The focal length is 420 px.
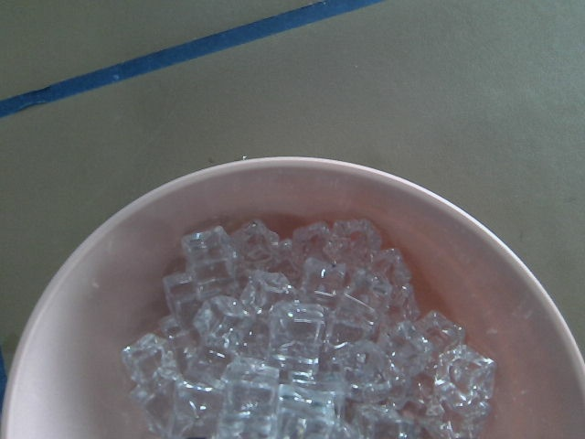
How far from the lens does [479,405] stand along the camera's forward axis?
186mm

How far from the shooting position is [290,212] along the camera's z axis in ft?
0.634

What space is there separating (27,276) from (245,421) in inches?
6.27

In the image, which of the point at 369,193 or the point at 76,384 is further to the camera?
the point at 76,384

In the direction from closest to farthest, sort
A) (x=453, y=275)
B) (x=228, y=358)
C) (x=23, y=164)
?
1. (x=453, y=275)
2. (x=228, y=358)
3. (x=23, y=164)

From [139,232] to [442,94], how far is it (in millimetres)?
176

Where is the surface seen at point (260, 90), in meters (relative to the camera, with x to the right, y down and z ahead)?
(-0.019, -0.073, 0.242)

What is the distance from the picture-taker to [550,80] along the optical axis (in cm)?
23.0

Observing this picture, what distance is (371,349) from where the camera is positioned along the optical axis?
7.65 inches

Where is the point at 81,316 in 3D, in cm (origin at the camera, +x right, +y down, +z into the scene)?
(-8.5, 4.0, 17.0)

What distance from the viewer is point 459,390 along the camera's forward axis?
0.188 m

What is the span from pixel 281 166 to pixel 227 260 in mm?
72

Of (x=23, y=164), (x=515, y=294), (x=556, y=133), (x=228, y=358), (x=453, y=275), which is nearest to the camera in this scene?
(x=515, y=294)

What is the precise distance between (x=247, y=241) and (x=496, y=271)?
10.8cm

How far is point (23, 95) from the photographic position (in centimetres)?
25.3

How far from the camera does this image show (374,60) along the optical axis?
237 mm

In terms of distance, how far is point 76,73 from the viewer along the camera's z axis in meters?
0.250

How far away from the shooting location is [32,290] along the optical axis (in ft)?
0.822

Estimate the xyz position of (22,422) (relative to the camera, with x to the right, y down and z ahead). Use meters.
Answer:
(-0.099, 0.075, 0.154)

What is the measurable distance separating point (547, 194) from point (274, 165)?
0.551 feet

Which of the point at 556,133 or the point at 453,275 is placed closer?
the point at 453,275

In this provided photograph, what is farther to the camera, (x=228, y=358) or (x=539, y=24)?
(x=539, y=24)

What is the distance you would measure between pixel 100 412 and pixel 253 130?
0.529 feet
